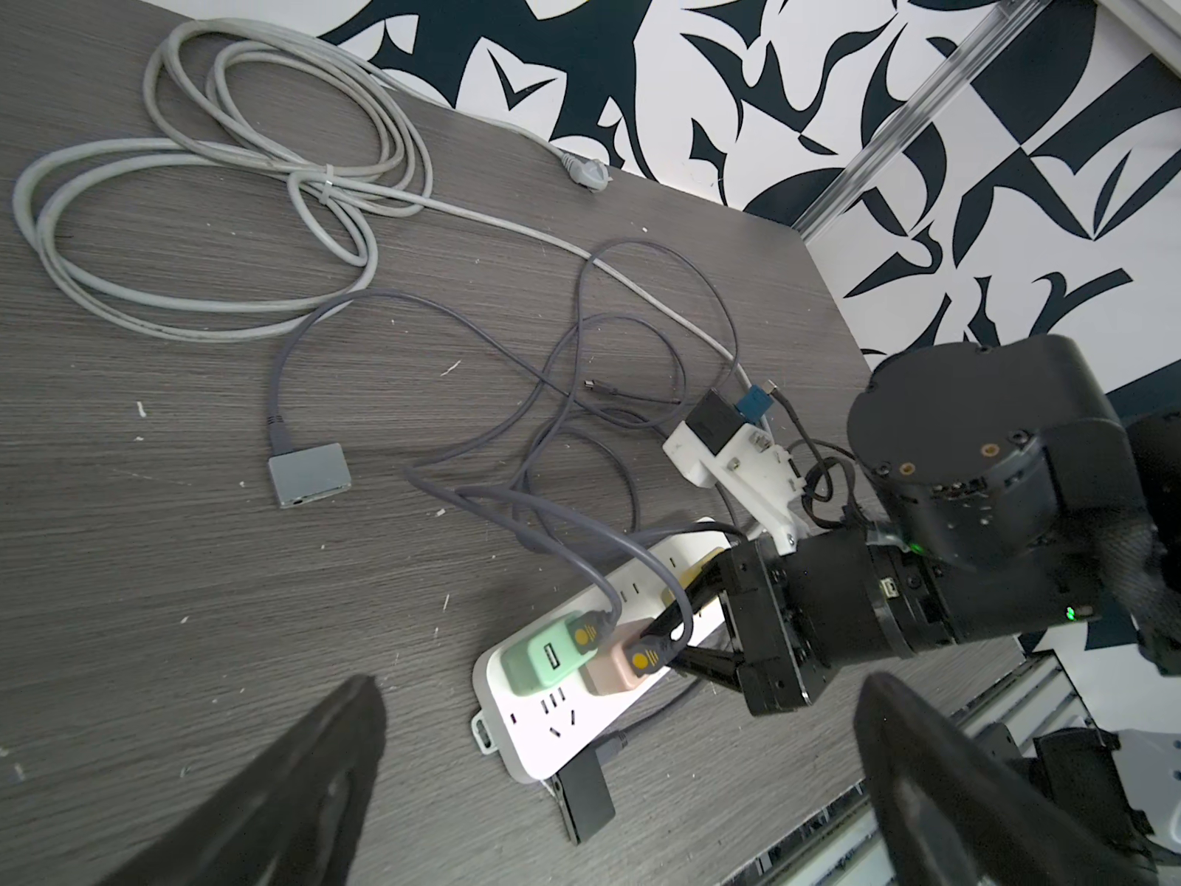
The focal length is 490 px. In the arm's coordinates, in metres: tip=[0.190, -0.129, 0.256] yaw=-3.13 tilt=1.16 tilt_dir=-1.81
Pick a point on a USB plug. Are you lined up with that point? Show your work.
USB plug: at (644, 655)
Where the gripper would land if it went straight down: (394, 770)
Error right in the image ≈ 0.109 m
Error up in the image ≈ 0.050 m
Image right, in the arm's axes = (cos(yaw), sin(yaw)) = (cos(-3.13), sin(-3.13)) = (-1.000, -0.012)
Image up, in the arm's axes = (-sin(yaw), cos(yaw)) = (0.012, -1.000)
Move = error right × image right + error up × image up = 0.109 × (-1.000, -0.012) + 0.050 × (0.012, -1.000) = (-0.108, -0.051) m
Goal = tip + move = (0.190, -0.129) + (-0.108, -0.051) = (0.082, -0.180) m
Distance to move = √((-0.108)² + (-0.051)²) = 0.119 m
Lined up (within 0.02 m)? 0.119 ≥ 0.02, so no
